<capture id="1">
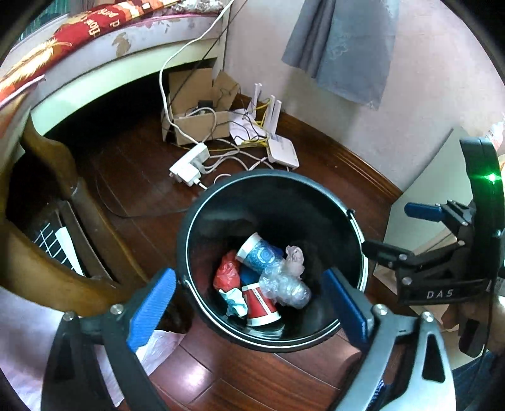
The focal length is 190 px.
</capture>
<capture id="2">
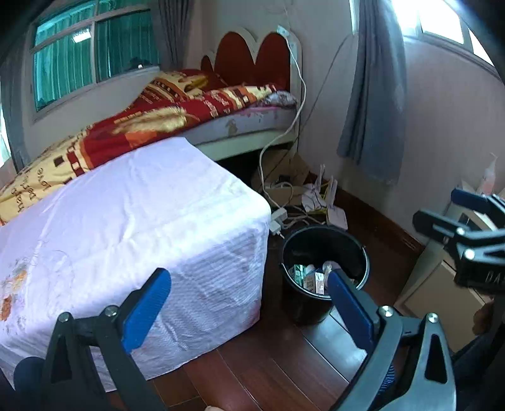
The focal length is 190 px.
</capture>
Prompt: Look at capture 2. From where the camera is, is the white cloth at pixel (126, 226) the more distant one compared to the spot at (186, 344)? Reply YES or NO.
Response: NO.

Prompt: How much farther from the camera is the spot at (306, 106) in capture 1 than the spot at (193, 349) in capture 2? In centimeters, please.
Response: 24.6 centimeters.

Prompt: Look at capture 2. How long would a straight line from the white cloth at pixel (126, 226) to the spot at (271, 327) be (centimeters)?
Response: 50.1 centimeters.

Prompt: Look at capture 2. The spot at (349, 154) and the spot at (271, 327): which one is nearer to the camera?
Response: The spot at (271, 327).

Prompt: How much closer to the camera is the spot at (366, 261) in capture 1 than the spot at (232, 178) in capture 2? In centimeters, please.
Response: 13.2 centimeters.

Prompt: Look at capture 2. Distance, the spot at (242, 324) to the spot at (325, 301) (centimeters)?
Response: 23.6 centimeters.

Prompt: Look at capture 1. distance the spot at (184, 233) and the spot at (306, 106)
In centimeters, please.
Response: 68.1 centimeters.

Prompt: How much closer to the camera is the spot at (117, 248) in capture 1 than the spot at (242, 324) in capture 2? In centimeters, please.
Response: 13.1 centimeters.

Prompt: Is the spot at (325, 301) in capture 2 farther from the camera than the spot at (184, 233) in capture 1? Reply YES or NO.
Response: YES.

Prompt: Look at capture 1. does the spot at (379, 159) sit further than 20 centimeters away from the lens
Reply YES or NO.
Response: YES.

